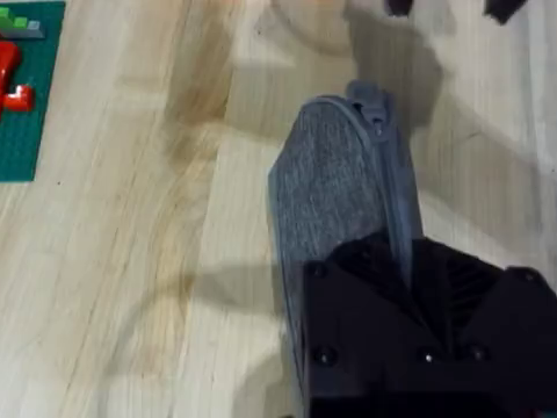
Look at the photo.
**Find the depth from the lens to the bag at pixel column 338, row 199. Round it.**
20 cm

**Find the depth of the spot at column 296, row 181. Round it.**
22 cm

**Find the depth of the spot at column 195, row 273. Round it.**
28 cm

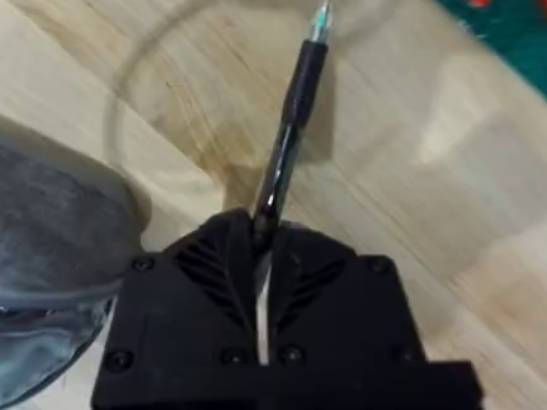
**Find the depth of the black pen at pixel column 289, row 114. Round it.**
20 cm

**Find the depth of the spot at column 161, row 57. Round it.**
22 cm

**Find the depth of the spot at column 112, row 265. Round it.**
21 cm

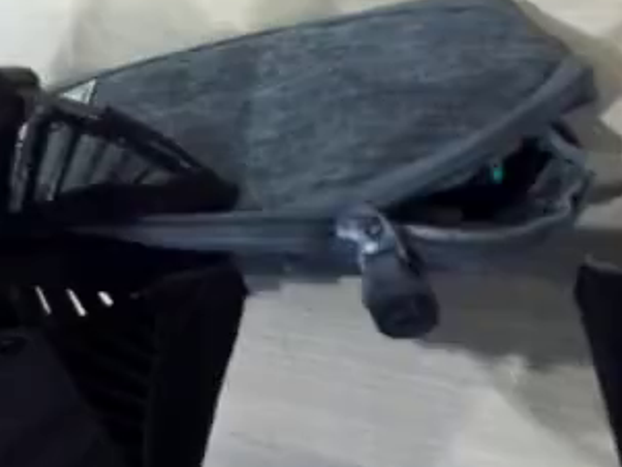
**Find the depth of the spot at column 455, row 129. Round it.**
19 cm

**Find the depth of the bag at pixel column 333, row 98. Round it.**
21 cm

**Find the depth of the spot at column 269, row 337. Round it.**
32 cm

